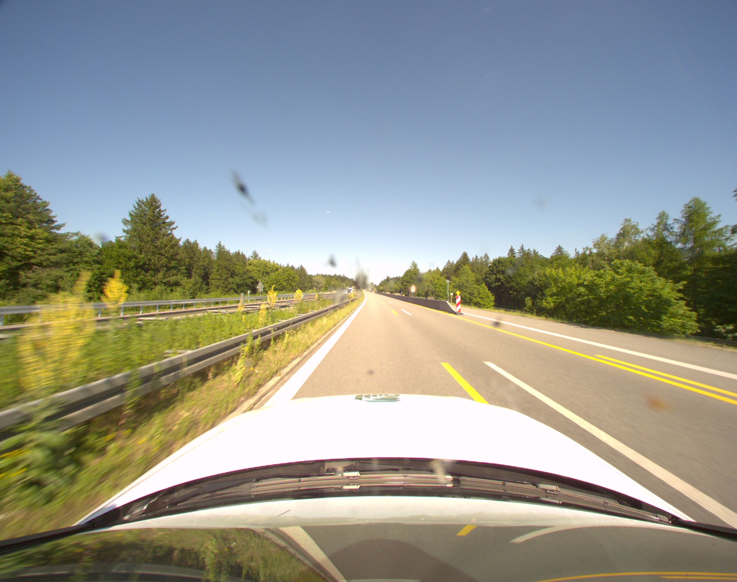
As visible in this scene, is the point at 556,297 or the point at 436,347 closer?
the point at 436,347

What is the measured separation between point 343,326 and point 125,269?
37.7 meters

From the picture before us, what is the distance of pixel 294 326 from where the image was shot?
8078 millimetres

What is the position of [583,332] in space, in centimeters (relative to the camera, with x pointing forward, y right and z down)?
(955, 725, 146)

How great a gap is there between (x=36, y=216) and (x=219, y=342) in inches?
1753

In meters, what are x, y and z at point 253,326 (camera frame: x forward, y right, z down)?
(5.70, -2.48, 0.77)

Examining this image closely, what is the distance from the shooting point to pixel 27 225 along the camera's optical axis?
2915cm

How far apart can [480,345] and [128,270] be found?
4357 centimetres

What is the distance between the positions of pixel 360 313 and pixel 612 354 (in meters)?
15.2

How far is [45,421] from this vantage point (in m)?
1.86

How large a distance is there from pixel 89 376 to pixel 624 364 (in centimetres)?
803

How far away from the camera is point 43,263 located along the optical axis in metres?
29.8

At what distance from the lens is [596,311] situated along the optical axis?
46.1 ft

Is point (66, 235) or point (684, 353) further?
point (66, 235)

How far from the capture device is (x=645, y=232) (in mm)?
32993

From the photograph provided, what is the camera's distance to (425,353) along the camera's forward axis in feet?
21.9

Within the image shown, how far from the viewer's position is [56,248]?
30622 mm

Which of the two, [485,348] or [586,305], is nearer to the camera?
[485,348]

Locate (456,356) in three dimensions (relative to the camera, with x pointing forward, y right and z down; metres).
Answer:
(6.28, 1.88, 1.51)

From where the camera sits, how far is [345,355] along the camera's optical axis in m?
6.69

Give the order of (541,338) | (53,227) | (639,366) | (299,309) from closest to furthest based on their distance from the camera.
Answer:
1. (639,366)
2. (541,338)
3. (299,309)
4. (53,227)

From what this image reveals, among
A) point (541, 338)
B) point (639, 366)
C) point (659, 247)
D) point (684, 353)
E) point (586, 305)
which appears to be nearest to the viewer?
point (639, 366)

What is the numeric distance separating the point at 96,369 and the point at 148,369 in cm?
50
